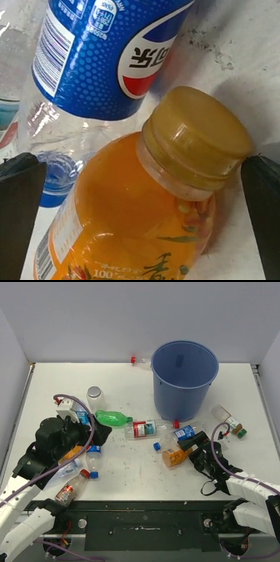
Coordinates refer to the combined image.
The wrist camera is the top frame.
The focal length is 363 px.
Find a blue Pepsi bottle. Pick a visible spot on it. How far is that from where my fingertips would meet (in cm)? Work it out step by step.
Where the fingertips would meet: at (143, 160), depth ~ 14.9 cm
Blue Pepsi bottle: at (116, 26), depth ~ 13.4 cm
Forward = object depth - fingertip depth = 13.4 - 14.9 = -1.5 cm
Right of the fingertips ~ -1.0 cm
Down from the fingertips ~ -5.2 cm
Distance = sqrt(forward**2 + right**2 + down**2) = sqrt((-1.5)**2 + (-1.0)**2 + (-5.2)**2) = 5.5 cm
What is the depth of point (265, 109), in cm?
14.4
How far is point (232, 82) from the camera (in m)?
0.154
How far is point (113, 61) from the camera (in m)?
0.144
